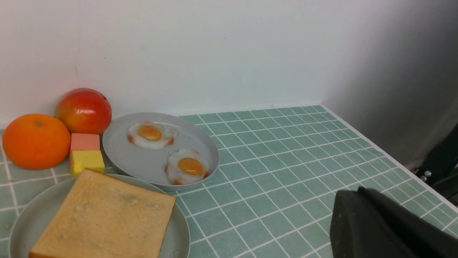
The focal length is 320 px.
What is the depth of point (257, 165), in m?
0.59
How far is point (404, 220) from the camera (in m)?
0.09
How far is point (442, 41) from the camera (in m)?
1.09
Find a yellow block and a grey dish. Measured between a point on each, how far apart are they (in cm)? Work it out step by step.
Yellow block: at (86, 158), depth ≈ 41.8 cm
Grey dish: at (140, 162), depth ≈ 48.6 cm
Difference across the image ≈ 5.2 cm
Depth difference = 48.6 - 41.8 = 6.8 cm
Straight-line distance = sqrt(difference across the image^2 + depth difference^2) = sqrt(5.2^2 + 6.8^2) = 8.6 cm
